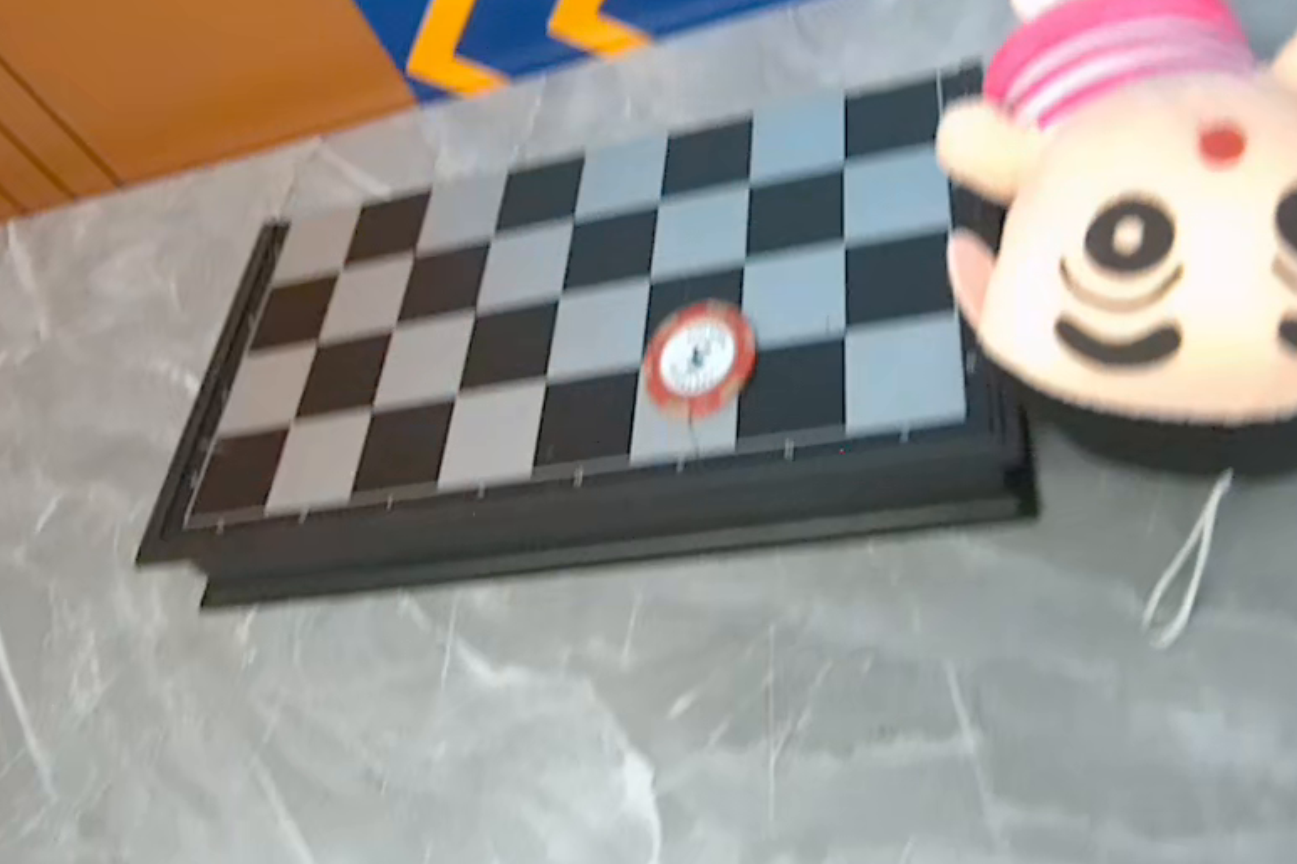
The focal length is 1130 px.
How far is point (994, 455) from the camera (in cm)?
32.6
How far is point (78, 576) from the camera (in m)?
0.472
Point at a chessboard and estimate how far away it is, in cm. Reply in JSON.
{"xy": [428, 423], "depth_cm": 40.2}
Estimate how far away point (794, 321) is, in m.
0.373
